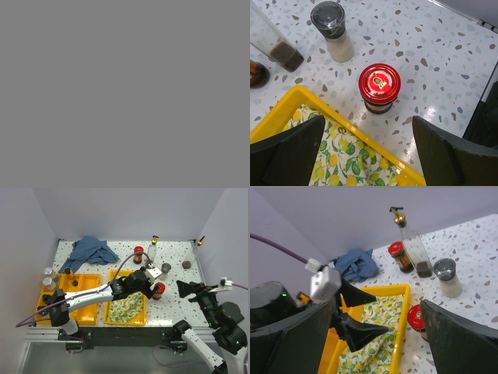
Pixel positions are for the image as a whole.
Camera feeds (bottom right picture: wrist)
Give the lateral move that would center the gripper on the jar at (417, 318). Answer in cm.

right by 10.2 centimetres

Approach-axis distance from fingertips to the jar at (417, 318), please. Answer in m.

about 0.094 metres

